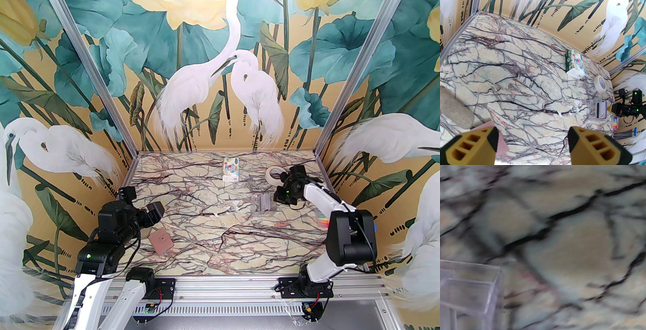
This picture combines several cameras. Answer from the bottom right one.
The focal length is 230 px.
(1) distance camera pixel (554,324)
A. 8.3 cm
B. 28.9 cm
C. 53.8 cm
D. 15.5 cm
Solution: D
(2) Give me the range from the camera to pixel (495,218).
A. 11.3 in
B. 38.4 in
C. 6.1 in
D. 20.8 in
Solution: C
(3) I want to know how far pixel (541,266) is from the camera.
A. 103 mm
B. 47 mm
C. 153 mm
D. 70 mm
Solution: C
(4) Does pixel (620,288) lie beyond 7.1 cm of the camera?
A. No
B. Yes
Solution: B
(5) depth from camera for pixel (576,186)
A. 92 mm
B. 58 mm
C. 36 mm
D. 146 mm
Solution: D
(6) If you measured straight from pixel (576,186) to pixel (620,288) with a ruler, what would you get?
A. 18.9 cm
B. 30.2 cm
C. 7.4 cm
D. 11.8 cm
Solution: C
